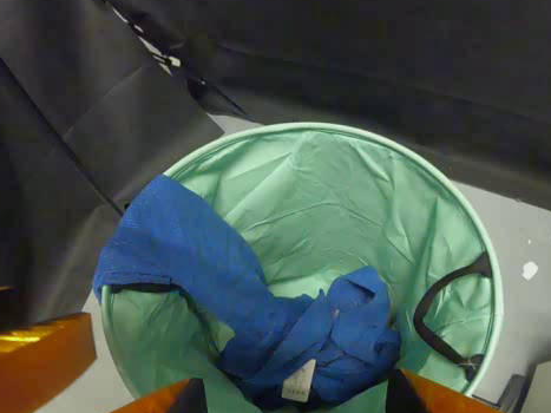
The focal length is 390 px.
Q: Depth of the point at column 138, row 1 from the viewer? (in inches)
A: roughly 31.8 in
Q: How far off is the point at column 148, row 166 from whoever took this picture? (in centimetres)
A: roughly 109.2 cm
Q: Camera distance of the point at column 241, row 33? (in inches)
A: roughly 32.4 in
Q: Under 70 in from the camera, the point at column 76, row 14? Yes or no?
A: yes
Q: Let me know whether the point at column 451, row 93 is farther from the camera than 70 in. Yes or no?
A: no
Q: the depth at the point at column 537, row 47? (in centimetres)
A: roughly 53.6 cm
